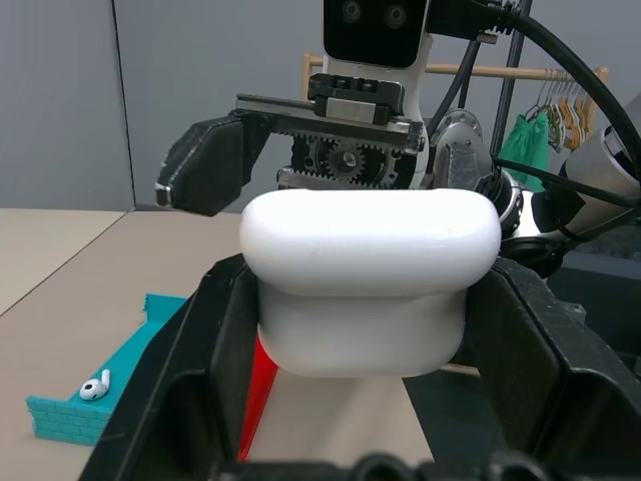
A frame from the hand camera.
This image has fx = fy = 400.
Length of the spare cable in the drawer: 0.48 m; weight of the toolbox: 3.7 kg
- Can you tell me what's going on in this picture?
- A robot gripper holds a white earbud case above a table, with another robot arm facing it and a single earbud lying in a teal holder.
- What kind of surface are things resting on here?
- They are on a flat, beige tabletop.
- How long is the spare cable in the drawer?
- 0.48 m
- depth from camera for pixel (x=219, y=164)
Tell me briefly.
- 12.5 cm or so.
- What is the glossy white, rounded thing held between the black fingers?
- A white earbud case
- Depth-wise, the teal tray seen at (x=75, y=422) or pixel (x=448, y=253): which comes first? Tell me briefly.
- Pixel (x=448, y=253), it seems.
